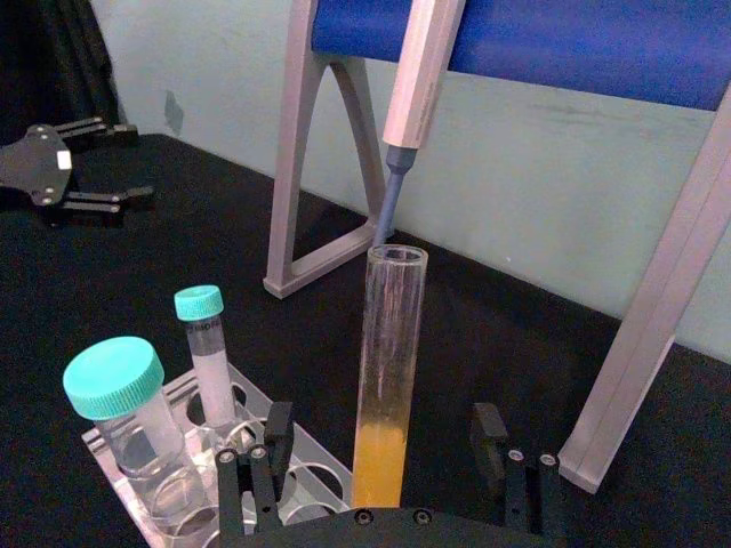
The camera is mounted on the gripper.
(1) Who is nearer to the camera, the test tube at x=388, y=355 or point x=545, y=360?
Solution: The test tube at x=388, y=355
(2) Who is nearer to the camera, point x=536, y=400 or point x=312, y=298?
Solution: Point x=536, y=400
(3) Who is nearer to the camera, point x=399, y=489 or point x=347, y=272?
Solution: Point x=399, y=489
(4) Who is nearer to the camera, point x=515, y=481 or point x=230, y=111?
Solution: Point x=515, y=481
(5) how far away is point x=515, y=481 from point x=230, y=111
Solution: 26 inches
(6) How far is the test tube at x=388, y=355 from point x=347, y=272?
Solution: 12 inches
